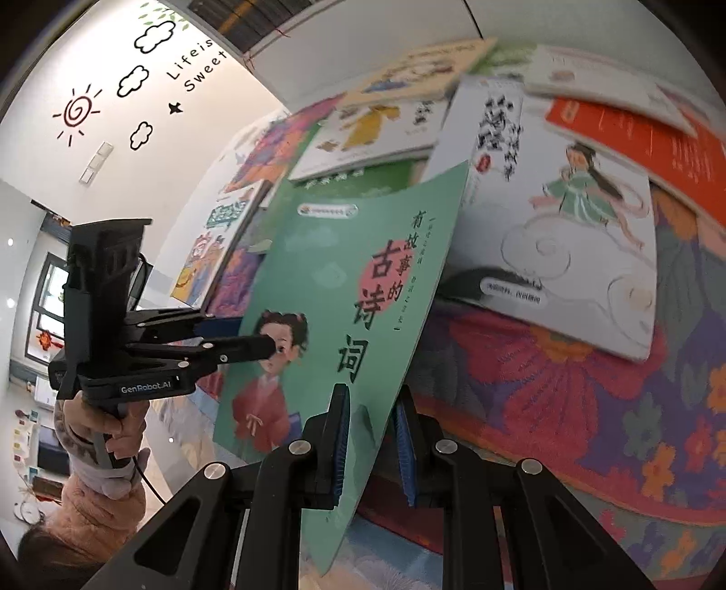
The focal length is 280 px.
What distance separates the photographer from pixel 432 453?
74 mm

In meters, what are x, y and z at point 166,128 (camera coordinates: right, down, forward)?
(-1.123, -1.092, 0.987)

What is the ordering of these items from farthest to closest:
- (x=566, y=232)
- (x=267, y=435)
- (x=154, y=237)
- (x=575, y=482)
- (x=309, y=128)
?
(x=154, y=237), (x=309, y=128), (x=267, y=435), (x=566, y=232), (x=575, y=482)

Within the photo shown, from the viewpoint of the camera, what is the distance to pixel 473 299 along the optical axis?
146 mm

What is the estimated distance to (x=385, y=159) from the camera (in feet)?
0.69

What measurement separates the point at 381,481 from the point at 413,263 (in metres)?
0.12

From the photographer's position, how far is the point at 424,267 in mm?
120

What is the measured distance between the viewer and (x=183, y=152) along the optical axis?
3.707 feet

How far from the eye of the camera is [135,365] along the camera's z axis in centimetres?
12.4

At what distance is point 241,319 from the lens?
0.711 feet

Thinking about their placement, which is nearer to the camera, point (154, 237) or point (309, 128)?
point (309, 128)

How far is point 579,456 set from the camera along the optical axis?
0.09 metres

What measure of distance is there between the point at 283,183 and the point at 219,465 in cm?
30.0

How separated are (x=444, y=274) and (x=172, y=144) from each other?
1.75m

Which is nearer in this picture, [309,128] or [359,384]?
[359,384]

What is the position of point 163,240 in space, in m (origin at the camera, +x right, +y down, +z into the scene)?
(-1.156, -0.463, 1.248)

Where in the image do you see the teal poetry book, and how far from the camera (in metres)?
(344, 290), 0.154 metres

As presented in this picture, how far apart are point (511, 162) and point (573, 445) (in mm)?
178

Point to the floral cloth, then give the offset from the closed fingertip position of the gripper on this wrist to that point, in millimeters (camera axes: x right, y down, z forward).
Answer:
(566, 400), offset (97, 2, -22)
